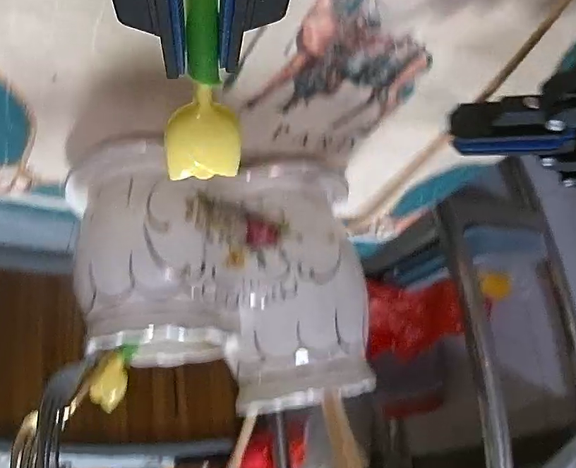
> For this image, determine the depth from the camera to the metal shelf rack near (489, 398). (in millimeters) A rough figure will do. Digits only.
502
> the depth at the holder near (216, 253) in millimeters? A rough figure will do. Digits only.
214
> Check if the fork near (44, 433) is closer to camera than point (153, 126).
yes
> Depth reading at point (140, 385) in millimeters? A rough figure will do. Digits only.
1469
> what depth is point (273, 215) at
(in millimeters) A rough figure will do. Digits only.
249
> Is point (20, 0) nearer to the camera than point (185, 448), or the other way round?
point (20, 0)
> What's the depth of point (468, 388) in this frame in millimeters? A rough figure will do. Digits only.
916
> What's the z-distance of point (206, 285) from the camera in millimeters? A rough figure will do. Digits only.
206
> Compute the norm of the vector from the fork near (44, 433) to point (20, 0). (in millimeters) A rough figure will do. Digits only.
207
